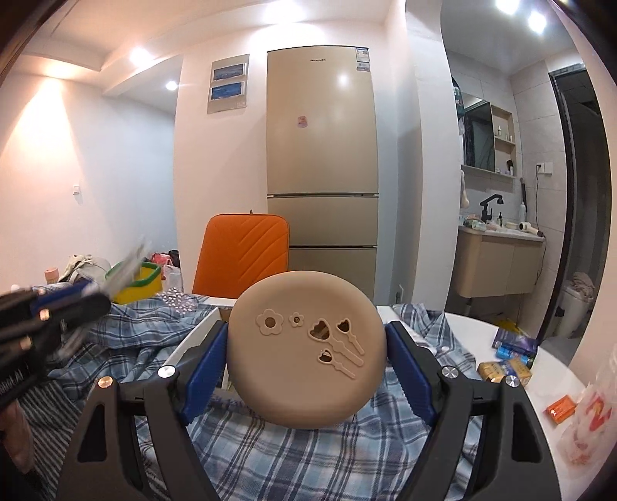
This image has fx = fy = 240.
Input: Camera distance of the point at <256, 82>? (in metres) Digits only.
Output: 1.349
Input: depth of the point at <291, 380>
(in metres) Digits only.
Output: 0.095
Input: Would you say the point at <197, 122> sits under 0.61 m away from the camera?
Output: no
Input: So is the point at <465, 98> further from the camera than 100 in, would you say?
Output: no
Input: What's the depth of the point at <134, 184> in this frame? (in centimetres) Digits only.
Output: 230.0
